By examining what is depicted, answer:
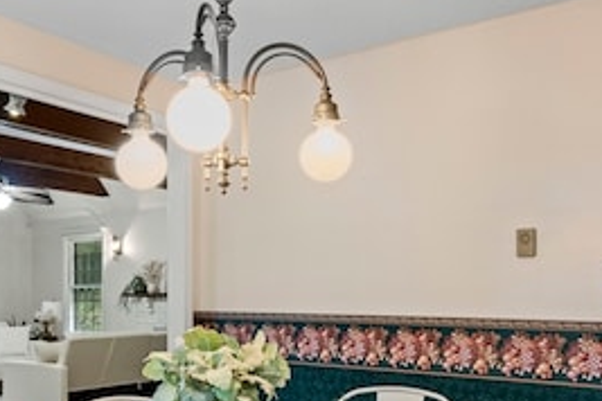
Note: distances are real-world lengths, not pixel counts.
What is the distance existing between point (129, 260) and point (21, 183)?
2114 mm

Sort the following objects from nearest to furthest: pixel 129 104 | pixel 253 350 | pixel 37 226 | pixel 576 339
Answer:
pixel 253 350
pixel 576 339
pixel 129 104
pixel 37 226

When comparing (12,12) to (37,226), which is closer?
(12,12)

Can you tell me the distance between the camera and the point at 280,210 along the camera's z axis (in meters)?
3.90

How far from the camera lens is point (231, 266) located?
13.3 feet

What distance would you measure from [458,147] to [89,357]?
4.06m

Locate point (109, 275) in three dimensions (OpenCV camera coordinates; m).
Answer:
(-2.58, 1.03, 9.24)

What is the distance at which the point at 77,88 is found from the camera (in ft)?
11.4

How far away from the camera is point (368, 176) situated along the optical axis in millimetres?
3623

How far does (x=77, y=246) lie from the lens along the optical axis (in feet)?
31.9

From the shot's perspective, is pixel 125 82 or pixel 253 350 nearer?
pixel 253 350

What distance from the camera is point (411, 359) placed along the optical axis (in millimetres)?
3343

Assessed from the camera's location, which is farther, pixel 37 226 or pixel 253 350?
pixel 37 226

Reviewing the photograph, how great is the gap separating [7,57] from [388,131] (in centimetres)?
181

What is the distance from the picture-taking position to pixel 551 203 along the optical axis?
3.12 m

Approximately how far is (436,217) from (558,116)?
2.21 feet

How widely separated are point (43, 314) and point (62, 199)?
1.62 metres

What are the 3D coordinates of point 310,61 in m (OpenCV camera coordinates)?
(0.02, -0.37, 2.03)

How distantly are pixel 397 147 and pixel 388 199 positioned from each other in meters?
0.25

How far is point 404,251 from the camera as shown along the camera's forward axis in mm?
3471

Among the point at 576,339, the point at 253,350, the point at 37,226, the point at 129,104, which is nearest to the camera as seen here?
the point at 253,350

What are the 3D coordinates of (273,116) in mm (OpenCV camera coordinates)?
(-159, -447, 3984)

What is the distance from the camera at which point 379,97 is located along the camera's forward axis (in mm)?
3631
